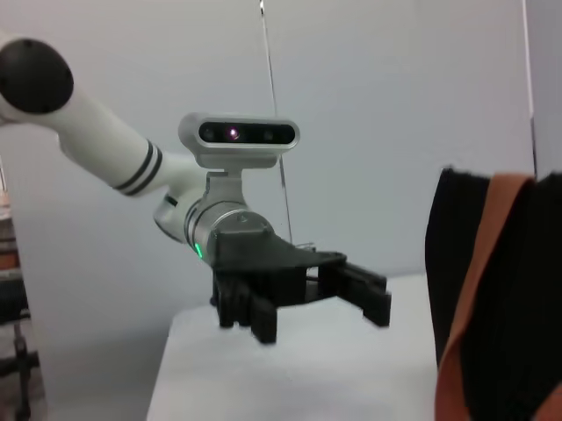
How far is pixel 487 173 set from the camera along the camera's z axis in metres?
0.837

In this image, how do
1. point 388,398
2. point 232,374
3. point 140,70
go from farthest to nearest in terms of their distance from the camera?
point 140,70 → point 232,374 → point 388,398

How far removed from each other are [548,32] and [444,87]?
15.8cm

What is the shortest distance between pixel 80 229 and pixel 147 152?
1.080 ft

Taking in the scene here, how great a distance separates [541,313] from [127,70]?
2.029 feet

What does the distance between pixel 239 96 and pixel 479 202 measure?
50.7cm

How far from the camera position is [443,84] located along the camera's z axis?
803mm

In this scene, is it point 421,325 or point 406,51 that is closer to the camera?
point 421,325

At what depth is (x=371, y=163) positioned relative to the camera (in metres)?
0.804

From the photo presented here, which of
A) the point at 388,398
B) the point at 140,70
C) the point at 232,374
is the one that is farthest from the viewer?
the point at 140,70

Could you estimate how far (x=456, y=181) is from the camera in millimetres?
325

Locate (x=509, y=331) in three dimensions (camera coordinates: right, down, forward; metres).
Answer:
(0.122, 0.066, 0.295)

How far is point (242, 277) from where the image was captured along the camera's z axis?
371 mm

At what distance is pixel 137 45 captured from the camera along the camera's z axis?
28.53 inches

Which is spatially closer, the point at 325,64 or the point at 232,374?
the point at 232,374

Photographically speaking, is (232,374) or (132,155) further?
(232,374)

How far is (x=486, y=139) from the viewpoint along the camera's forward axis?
0.828m

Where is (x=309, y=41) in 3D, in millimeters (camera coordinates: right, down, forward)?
(32, -243, 760)

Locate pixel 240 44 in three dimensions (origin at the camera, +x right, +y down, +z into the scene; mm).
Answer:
(-65, -234, 745)

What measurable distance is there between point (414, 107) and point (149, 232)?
0.435 metres

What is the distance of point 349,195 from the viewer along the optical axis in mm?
806

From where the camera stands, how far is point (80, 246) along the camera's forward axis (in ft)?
2.524

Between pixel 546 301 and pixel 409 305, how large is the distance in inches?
17.65
